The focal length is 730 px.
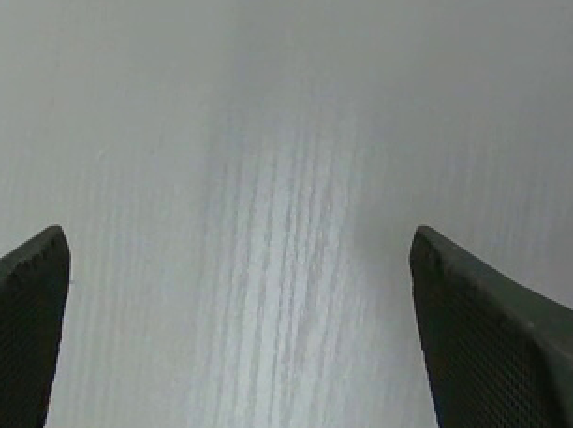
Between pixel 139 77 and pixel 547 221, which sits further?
pixel 139 77

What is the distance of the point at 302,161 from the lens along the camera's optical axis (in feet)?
0.753

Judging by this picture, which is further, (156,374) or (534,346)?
(156,374)

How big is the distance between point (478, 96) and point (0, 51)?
0.585 feet

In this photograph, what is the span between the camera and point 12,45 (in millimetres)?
270

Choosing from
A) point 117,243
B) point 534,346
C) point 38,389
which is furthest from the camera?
point 117,243

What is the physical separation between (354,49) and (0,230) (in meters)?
0.149

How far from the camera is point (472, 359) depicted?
0.372ft

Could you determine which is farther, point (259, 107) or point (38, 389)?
point (259, 107)

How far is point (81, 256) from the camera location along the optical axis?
259mm

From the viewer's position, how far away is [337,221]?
0.741 feet

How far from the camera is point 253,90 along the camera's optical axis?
9.26 inches

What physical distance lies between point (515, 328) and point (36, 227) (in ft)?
0.687

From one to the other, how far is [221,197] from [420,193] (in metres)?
0.064

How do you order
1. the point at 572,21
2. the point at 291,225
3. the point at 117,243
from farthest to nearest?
the point at 117,243, the point at 291,225, the point at 572,21

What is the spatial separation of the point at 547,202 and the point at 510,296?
10.6 cm

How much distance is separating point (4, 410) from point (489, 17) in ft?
0.542

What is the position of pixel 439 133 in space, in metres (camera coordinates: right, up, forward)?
(0.044, 0.024, 0.215)

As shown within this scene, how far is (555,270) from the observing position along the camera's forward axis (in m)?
0.204

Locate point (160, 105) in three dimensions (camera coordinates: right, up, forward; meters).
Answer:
(-0.044, 0.037, 0.248)

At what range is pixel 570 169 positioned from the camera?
0.665ft

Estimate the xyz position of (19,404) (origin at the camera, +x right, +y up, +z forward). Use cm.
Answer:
(-4.3, -3.0, 11.7)

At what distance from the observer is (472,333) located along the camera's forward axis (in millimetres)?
113
